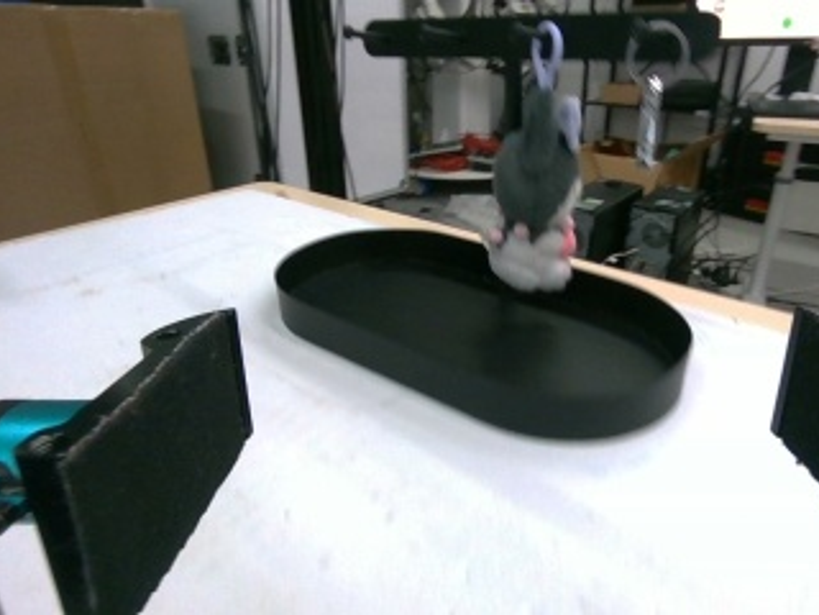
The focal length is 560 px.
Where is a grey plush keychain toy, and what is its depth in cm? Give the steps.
Pixel: (536, 180)
Edge pixels: (500, 152), (576, 160)
Size in pixels = √((576 - 500)² + (160 - 152)²) = 76 px
Physical size ≈ 4.5 cm
Depth = focal length · physical size / size in pixels = 560 · 4.5 / 76 = 33.2 cm
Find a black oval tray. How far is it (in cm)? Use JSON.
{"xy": [556, 365], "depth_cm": 34.6}
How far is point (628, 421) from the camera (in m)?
0.28
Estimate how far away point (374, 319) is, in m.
0.40
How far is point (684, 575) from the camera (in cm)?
21.3
